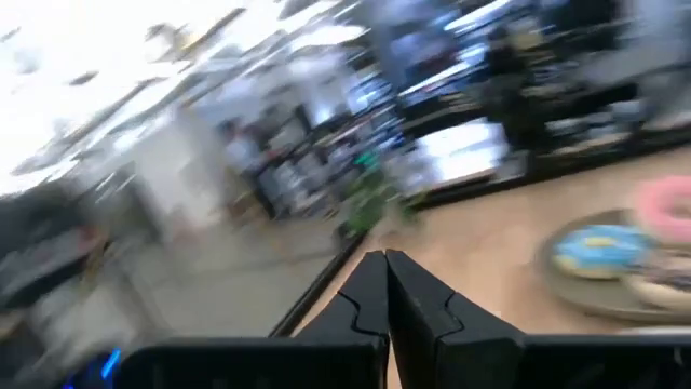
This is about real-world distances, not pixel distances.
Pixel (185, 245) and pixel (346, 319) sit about 462 cm from each other.
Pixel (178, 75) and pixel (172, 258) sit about 212 cm from each other.
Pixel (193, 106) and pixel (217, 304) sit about 239 cm from each other.
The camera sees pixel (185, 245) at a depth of 420 cm.
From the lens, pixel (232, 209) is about 425 cm away.
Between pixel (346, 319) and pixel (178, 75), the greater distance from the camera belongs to pixel (178, 75).
